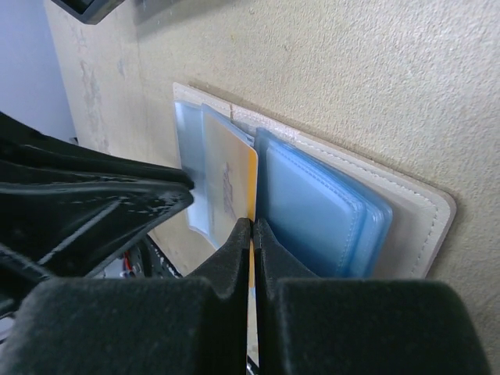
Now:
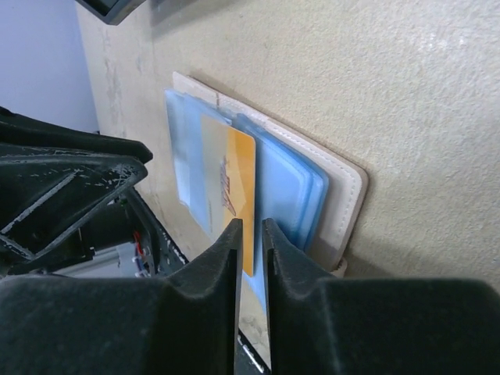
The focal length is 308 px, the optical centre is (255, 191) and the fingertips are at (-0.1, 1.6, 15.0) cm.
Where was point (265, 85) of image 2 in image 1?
[284, 94]
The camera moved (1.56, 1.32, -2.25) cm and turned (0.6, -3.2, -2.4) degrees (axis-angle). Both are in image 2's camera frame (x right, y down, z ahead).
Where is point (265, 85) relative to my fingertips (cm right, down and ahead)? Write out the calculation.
Match in image 1: (284, 94)
Lens distortion: small
Corrected for the turn = (284, 94) rotated by (-0.6, 3.2, 2.4) degrees = (305, 99)
Shift in x = 305 - 265 = 40 px
Pixels from centre = 305 - 255 = 50 px
Depth = (focal length × move right - pixels from centre × move ahead) / shift = (308 × 1.56 - 50 × (-2.25)) / 40 = (480.48 - (-112.5)) / 40 = 592.98 / 40 = 14.8 cm
Right of the camera = (x - centre x) × depth / focal length = (265 - 255) × 14.8 / 308 = 0.5 cm
Down from the camera = (y - centre y) × depth / focal length = (85 - 191) × 14.8 / 308 = -5.1 cm
Offset = (right, down, depth) - fingertips = (0.5, -5.1, 14.8) - (-0.1, 1.6, 15.0) = (0.6, -6.7, -0.2) cm
Between the fingers? no
